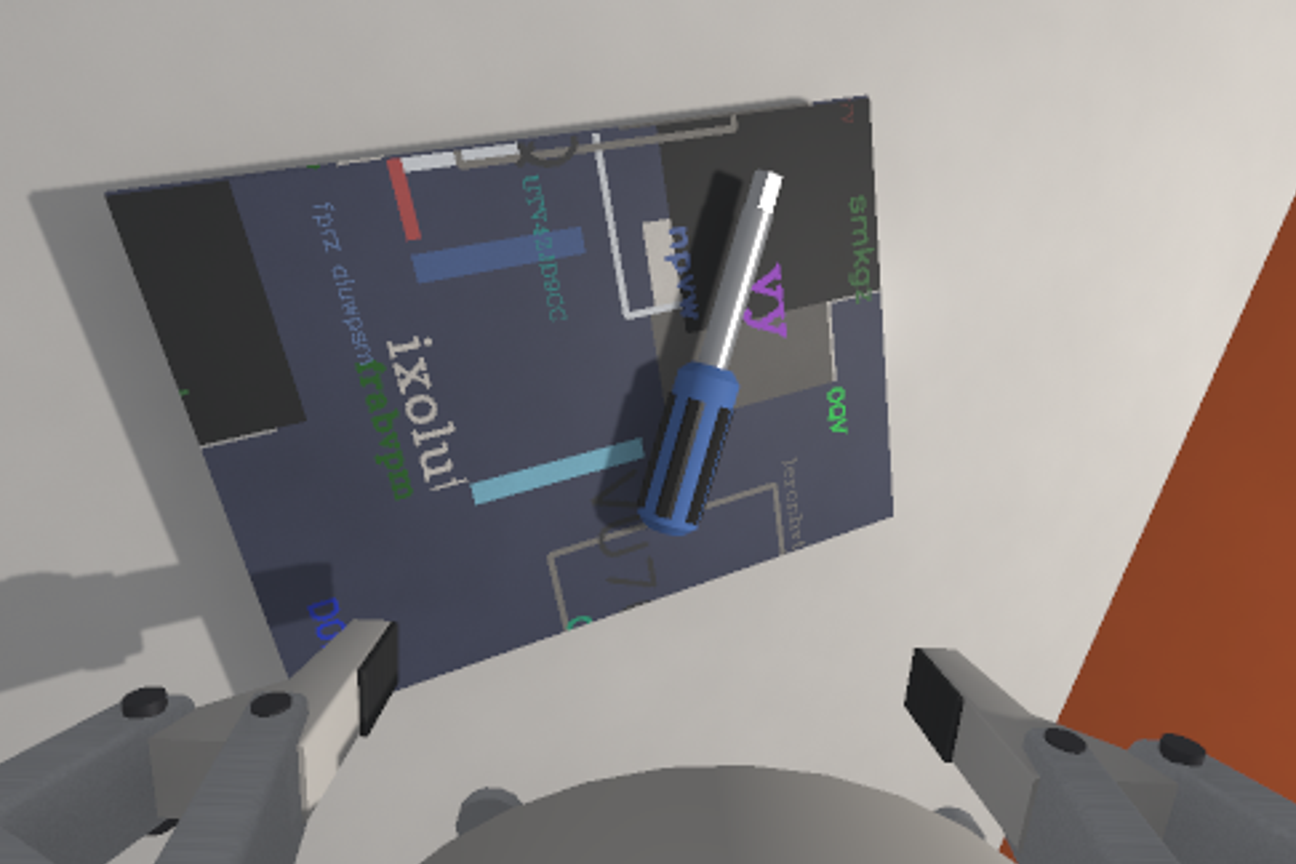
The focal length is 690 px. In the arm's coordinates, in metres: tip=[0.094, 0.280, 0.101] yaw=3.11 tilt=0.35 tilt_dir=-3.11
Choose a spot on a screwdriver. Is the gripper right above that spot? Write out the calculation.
Screwdriver: at (705, 385)
Spot straight below the gripper: (531, 512)
Error right in the picture ≈ 0.042 m
Error up in the picture ≈ 0.038 m
Picture right, in the arm's axes = (cos(yaw), sin(yaw)) = (cos(3.11), sin(3.11)) = (-1.000, 0.032)
Picture up, in the arm's axes = (-sin(yaw), cos(yaw)) = (-0.032, -1.000)
Move = error right * picture right + error up * picture up = 0.042 * (-1.000, 0.032) + 0.038 * (-0.032, -1.000) = (-0.043, -0.037) m
Target = tip + move = (0.094, 0.280) + (-0.043, -0.037) = (0.051, 0.243) m
Distance to move = sqrt((-0.043)^2 + (-0.037)^2) = 0.057 m
Lined up (within 0.02 m)? 0.057 >= 0.02, so no
